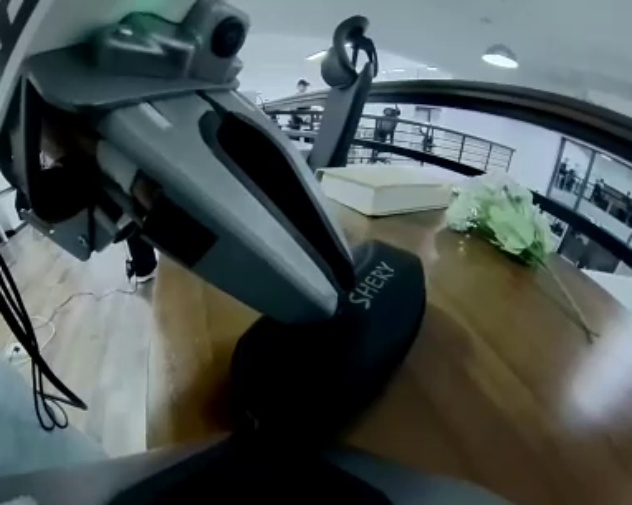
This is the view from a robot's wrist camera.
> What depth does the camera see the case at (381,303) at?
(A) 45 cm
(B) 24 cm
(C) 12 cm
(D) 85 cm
C
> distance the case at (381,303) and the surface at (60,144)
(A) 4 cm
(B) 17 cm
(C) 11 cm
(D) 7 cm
B
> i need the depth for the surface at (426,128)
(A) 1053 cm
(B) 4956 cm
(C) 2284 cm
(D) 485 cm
D
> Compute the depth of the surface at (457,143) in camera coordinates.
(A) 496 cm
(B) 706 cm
A
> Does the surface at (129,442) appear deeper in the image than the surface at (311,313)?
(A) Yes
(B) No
A
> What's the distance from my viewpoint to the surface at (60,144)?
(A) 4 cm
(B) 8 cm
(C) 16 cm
B
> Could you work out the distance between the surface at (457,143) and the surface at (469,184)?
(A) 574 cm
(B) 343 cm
A
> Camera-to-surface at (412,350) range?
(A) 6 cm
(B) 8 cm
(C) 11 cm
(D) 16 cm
D
